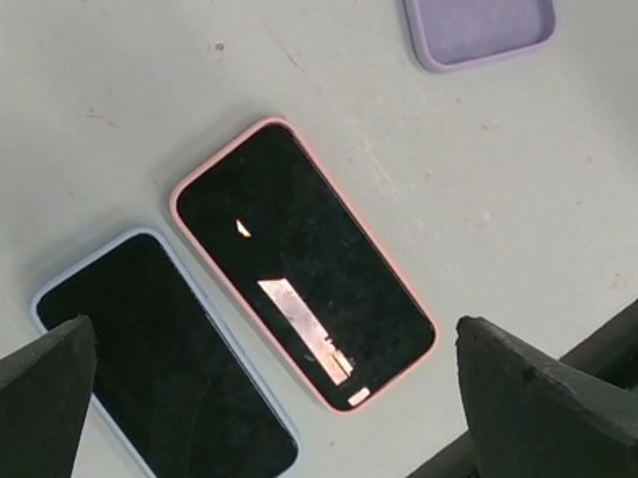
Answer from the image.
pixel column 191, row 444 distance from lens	32.0 cm
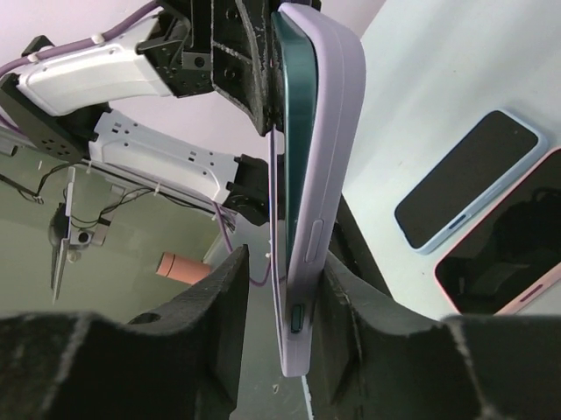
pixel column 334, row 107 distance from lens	8.8 cm
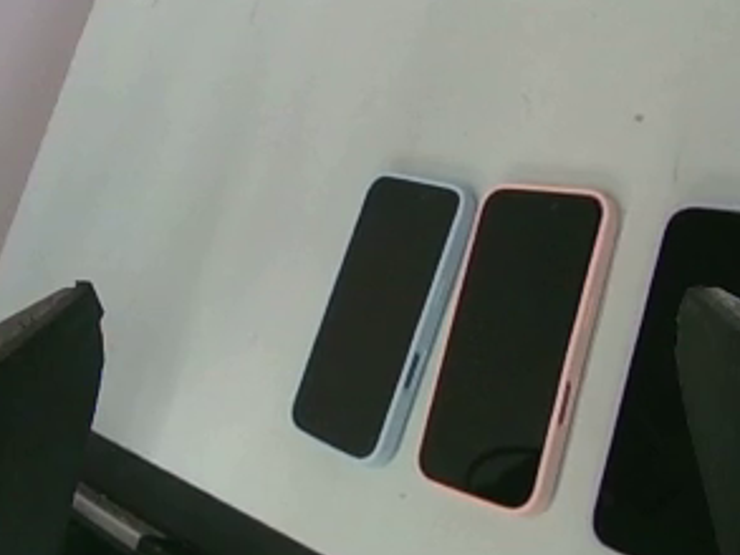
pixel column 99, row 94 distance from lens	81.3 cm
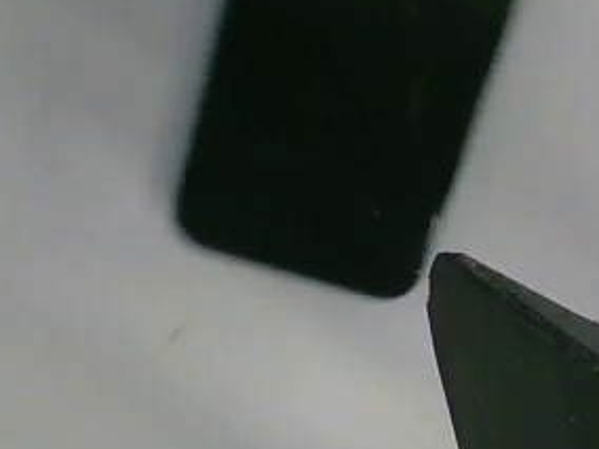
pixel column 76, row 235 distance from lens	23.5 cm
